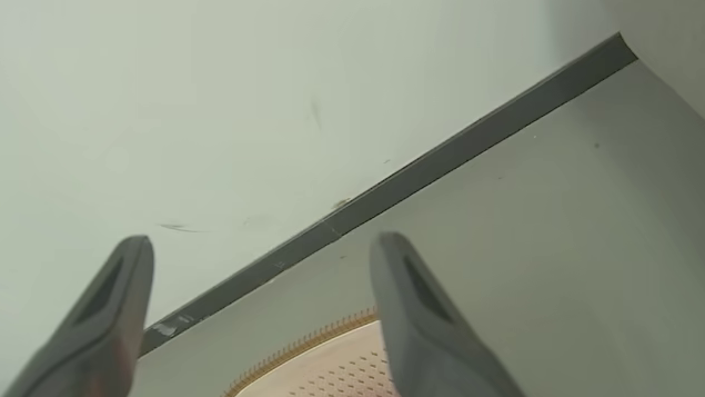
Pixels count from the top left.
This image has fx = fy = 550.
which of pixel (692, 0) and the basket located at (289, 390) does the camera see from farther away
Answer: The basket located at (289, 390).
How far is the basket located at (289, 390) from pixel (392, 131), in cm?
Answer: 31.0cm.
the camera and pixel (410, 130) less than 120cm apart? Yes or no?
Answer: Yes.
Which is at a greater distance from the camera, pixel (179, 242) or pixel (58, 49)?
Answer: Pixel (179, 242).
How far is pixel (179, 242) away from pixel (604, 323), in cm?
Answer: 49.2cm.
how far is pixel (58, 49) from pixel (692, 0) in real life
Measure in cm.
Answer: 49.6cm.
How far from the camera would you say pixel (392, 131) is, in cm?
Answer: 65.1cm.
